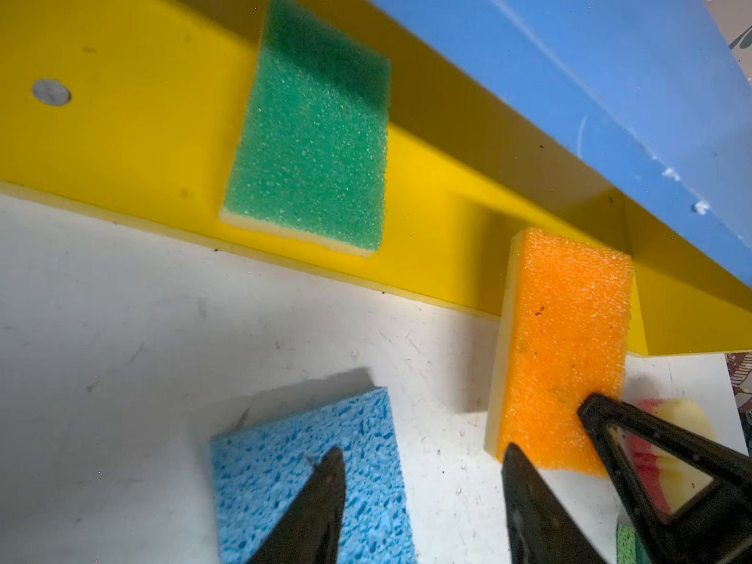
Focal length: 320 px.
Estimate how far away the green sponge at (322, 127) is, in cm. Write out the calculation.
True span ≈ 6.7 cm
Opposite edges: (246, 109), (387, 143)
Span in the image = √((387 − 246)² + (143 − 109)²) = 145 px
Distance from the camera = focal length × true span / span in the image = 320 × 6.7 / 145 = 14.8 cm
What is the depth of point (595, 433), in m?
0.165
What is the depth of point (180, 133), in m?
0.139
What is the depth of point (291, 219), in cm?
13.8
